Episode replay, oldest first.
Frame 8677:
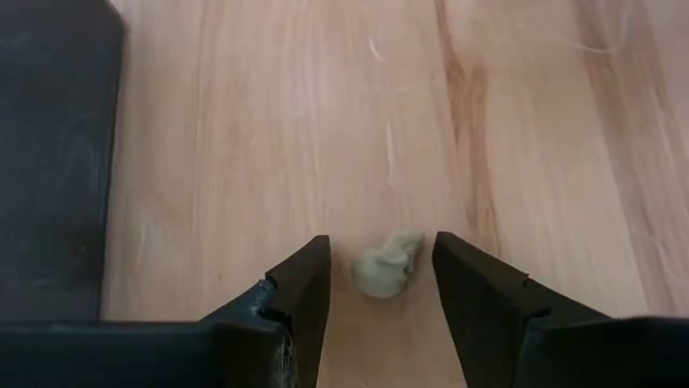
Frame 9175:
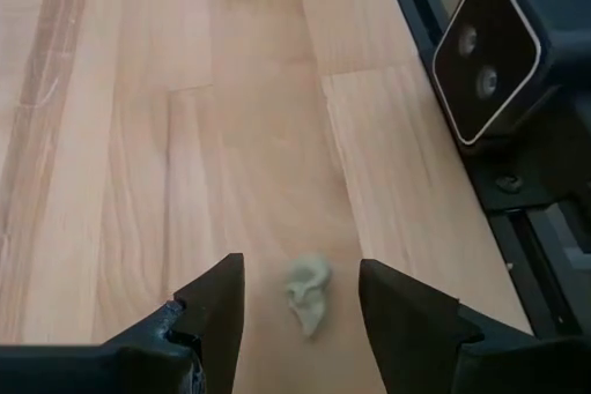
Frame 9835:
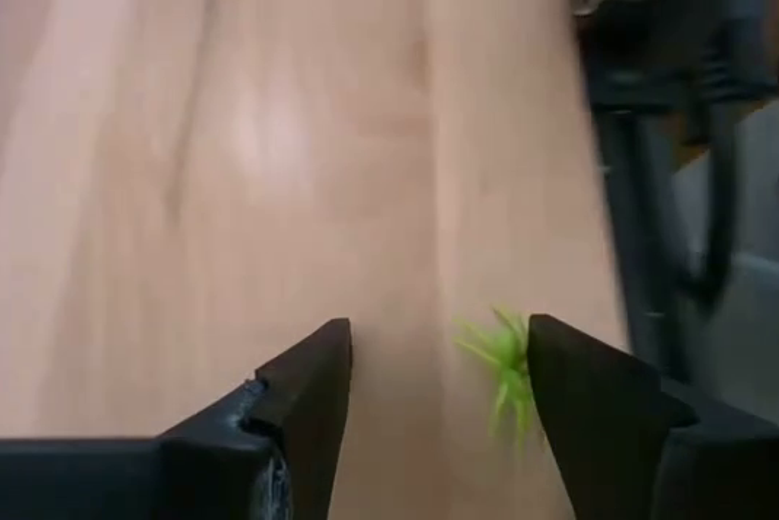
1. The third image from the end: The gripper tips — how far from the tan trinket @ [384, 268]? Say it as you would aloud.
One centimetre
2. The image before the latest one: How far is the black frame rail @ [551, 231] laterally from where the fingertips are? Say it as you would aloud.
Eight centimetres to the right
